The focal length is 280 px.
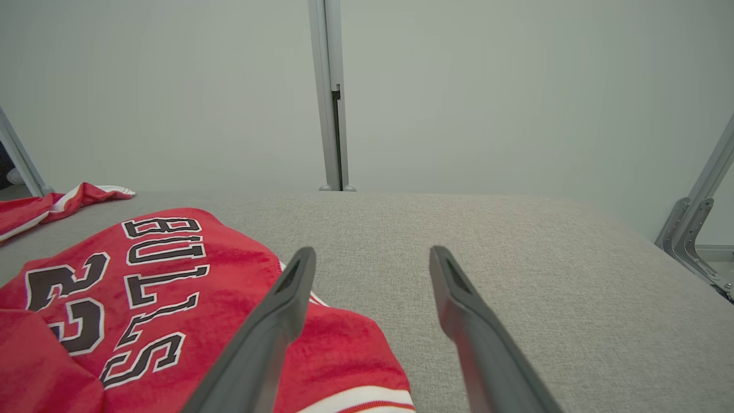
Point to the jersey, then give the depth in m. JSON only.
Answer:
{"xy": [144, 275], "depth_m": 0.219}

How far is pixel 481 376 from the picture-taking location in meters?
0.06

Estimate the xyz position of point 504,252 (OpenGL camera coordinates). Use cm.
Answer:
(15.1, -2.5, -31.3)

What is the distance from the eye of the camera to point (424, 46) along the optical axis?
0.64 meters

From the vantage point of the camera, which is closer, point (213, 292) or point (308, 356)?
point (308, 356)

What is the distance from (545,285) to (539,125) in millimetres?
606

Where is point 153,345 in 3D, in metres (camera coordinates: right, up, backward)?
(-0.146, -0.079, -0.190)

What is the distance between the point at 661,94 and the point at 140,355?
3.473ft

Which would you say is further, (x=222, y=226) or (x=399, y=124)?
(x=399, y=124)

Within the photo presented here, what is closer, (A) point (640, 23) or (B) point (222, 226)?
(B) point (222, 226)

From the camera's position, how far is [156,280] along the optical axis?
0.725 feet

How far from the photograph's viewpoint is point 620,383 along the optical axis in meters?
0.19

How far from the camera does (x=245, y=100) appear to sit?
0.74 m

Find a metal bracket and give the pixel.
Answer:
(689, 240)

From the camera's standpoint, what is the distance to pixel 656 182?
0.75 meters

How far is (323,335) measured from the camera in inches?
7.03

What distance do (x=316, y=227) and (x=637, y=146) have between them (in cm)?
87.3

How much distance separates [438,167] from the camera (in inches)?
31.07

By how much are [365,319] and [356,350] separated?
0.02 m
